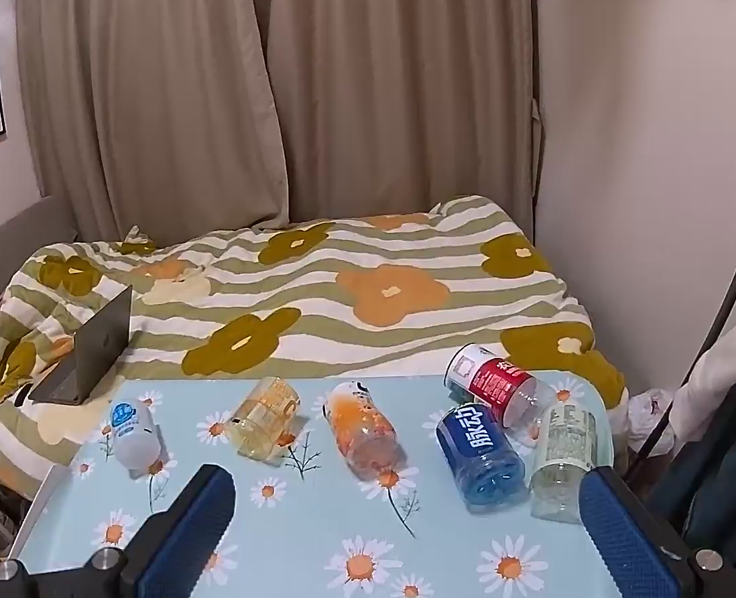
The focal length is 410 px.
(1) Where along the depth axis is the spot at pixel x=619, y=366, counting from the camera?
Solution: 0.946 meters
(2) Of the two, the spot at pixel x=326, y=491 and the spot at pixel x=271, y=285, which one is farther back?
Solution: the spot at pixel x=271, y=285
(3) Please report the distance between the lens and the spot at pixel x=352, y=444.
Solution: 0.382 meters
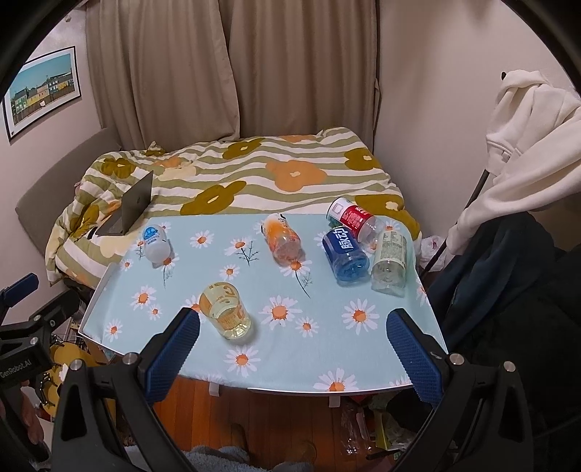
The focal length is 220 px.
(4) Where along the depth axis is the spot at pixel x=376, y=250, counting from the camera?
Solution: 0.397 meters
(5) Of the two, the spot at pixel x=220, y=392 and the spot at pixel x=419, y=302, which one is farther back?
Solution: the spot at pixel x=220, y=392
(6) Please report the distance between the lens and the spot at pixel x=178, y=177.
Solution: 1.090 meters
